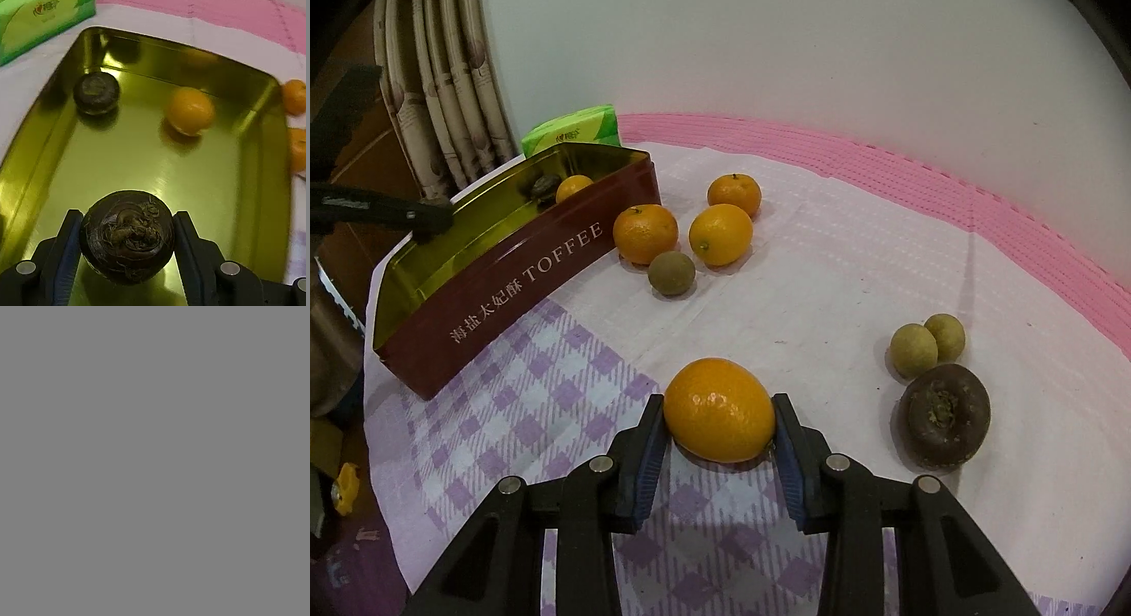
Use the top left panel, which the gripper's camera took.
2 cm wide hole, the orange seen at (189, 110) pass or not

no

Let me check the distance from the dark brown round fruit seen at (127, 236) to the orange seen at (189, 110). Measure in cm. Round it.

approx. 12 cm

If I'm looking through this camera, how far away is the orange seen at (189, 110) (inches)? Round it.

approx. 8 in

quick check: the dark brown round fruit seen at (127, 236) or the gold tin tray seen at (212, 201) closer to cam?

the dark brown round fruit

